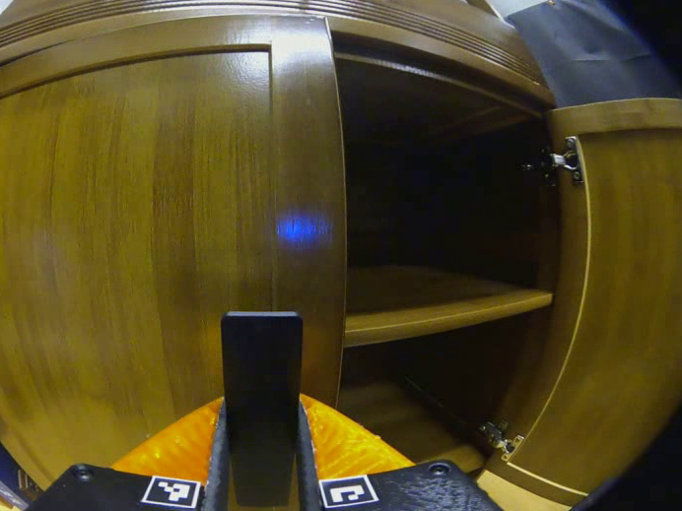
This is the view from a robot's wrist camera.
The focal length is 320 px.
**So which is further, the surface at (311, 33) or the surface at (456, 371)?**
The surface at (456, 371)

**Depth reading at the surface at (130, 142)? No need to be exact.**
Roughly 12 centimeters

**Now find how far the surface at (130, 142) is from the surface at (474, 250). No need to be exact.**
Roughly 39 centimeters

